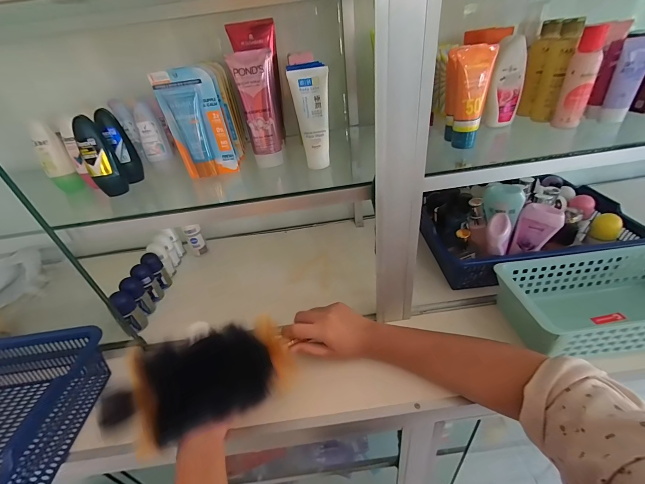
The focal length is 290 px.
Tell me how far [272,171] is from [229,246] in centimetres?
33.7

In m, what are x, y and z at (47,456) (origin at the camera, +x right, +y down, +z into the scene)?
(-0.338, 0.263, 0.355)

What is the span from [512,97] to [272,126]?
1.301ft

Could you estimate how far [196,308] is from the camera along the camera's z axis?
74.3 cm

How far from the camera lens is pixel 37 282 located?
65.6cm

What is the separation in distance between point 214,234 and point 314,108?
44.1 cm

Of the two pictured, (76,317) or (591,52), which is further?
(76,317)

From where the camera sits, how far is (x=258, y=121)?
42.9cm

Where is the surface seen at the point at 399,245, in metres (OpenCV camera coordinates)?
(0.108, 0.005, 0.405)

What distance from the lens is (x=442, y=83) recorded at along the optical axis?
45.6 cm

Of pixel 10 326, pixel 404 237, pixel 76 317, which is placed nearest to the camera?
pixel 404 237

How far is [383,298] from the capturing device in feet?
1.528

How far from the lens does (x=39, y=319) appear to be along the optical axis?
0.644 m

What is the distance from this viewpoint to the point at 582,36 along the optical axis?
1.333ft

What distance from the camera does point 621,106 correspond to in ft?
1.472

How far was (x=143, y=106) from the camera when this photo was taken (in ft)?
1.419

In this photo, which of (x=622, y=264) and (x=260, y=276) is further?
(x=260, y=276)

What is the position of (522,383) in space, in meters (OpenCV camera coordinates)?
(0.230, 0.162, 0.331)

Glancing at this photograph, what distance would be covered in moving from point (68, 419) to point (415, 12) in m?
0.621

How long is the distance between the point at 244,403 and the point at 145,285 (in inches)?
12.61

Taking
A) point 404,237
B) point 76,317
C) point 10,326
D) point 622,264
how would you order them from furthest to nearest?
point 76,317 > point 10,326 > point 622,264 > point 404,237

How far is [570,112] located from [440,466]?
87.2cm
